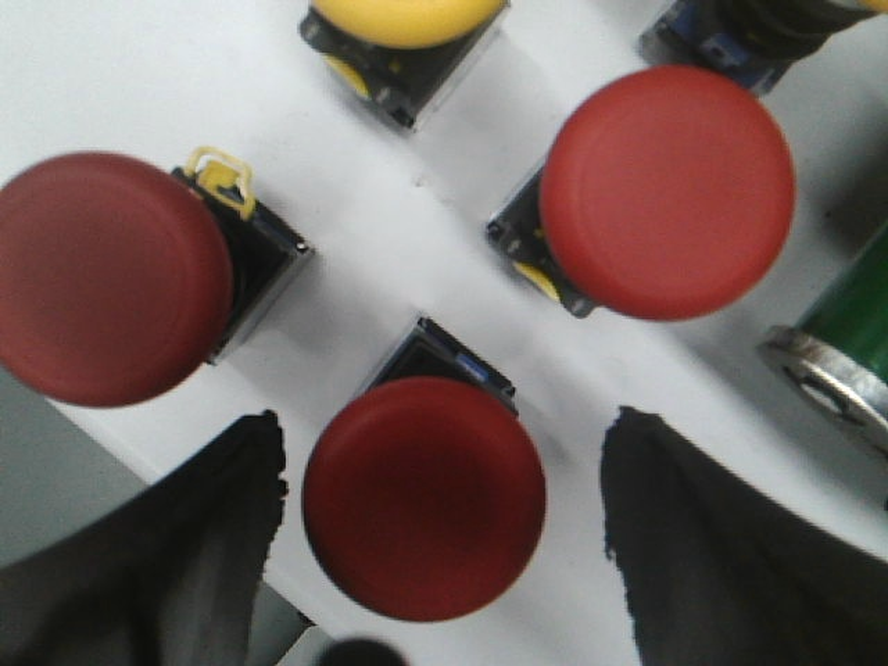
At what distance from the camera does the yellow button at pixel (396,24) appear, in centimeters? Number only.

10.0

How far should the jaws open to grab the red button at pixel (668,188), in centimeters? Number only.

3.8

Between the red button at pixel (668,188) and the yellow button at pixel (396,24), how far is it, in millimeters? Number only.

47

